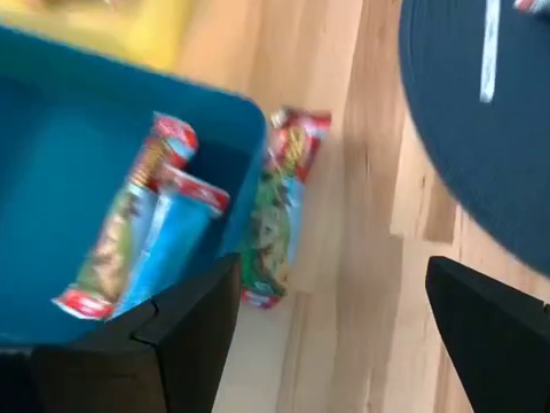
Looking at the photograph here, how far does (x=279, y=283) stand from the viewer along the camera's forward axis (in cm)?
22.6

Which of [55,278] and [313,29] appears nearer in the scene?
[55,278]

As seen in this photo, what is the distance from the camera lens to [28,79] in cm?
26.7

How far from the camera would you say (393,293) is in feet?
0.793

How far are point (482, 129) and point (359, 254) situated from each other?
0.424 feet

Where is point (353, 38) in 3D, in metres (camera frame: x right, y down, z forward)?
(0.060, -0.128, 0.280)

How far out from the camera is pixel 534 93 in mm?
259

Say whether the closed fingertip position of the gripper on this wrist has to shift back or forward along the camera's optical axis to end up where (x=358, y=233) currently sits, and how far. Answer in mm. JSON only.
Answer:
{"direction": "forward", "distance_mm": 143}

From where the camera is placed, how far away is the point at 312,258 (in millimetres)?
250

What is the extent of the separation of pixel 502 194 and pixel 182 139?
0.221m

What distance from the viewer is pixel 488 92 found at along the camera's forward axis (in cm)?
26.1

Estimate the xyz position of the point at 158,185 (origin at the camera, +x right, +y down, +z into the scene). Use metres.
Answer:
(-0.073, -0.013, 0.241)

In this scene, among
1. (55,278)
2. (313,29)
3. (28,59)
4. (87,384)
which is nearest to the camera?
(87,384)

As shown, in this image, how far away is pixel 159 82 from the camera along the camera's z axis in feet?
0.694

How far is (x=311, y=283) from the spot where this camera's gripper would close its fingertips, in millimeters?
143

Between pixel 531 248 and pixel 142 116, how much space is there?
28.1 centimetres

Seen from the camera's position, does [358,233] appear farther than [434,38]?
No

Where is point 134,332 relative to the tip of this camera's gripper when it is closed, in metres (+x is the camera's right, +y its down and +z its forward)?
(-0.043, 0.001, -0.044)

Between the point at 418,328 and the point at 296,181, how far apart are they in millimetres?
126

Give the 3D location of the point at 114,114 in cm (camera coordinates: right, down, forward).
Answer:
(-11.2, -6.5, 27.0)

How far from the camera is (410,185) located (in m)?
0.255

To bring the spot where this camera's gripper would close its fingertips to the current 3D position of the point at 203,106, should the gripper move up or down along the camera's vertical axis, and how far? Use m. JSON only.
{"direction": "up", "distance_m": 0.078}

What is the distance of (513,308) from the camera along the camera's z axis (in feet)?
0.223

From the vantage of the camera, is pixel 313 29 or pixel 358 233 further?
pixel 313 29

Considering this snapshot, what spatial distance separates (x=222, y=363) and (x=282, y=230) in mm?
141

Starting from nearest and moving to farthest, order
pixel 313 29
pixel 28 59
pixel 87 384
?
pixel 87 384, pixel 28 59, pixel 313 29
